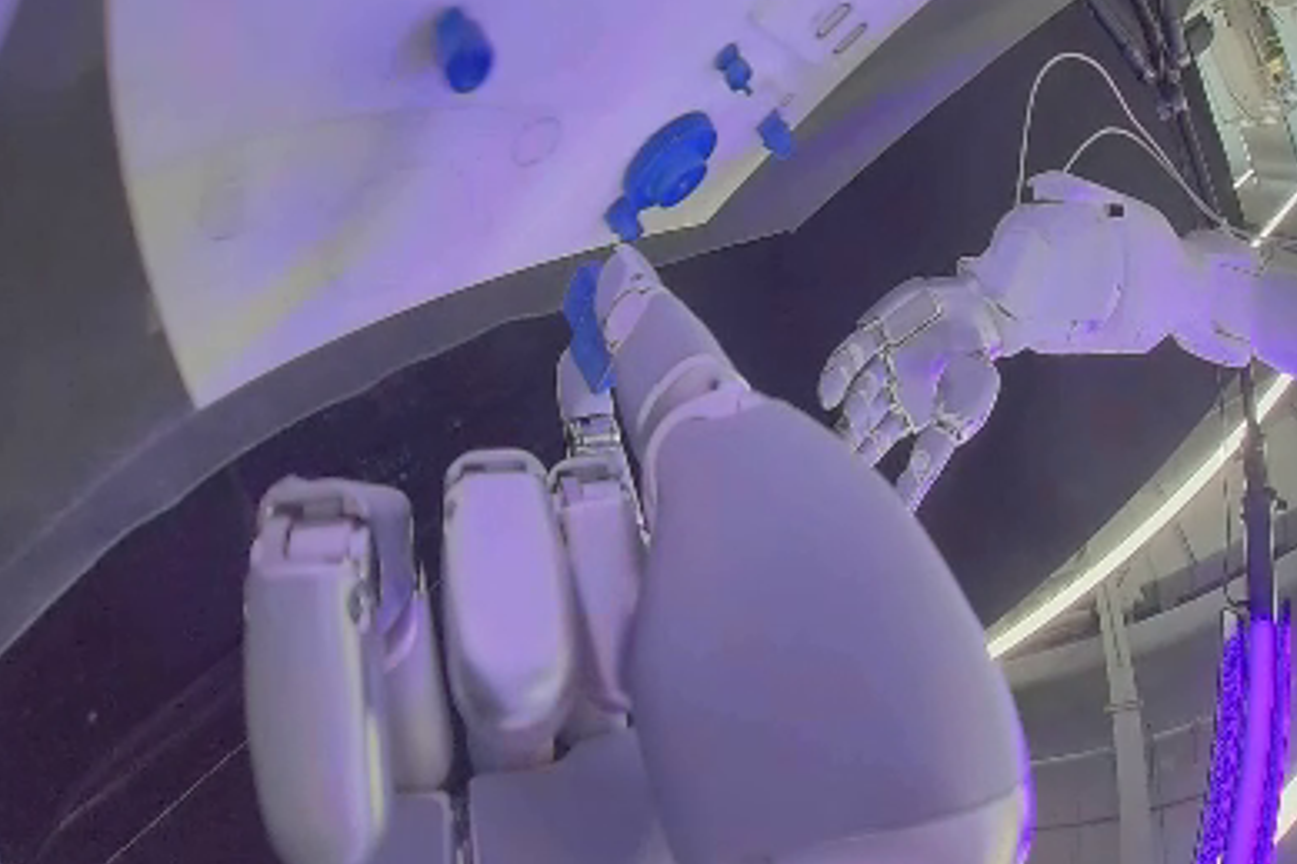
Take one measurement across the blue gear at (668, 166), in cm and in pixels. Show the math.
Physical span ~ 7.7 cm
Edges: (608, 217), (715, 127)
Span in pixels = sqrt((715 - 608)**2 + (217 - 127)**2) = 140 px
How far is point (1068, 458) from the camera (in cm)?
97.1
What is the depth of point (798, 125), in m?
0.335
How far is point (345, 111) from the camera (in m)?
0.077
